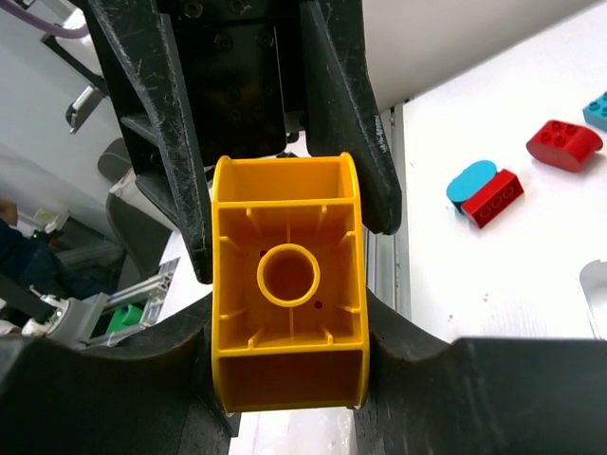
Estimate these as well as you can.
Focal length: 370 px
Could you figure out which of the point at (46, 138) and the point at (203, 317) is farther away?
The point at (46, 138).
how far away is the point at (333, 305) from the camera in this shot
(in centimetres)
10 cm.
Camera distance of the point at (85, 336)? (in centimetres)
89 cm.
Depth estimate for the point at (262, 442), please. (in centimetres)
45 cm.
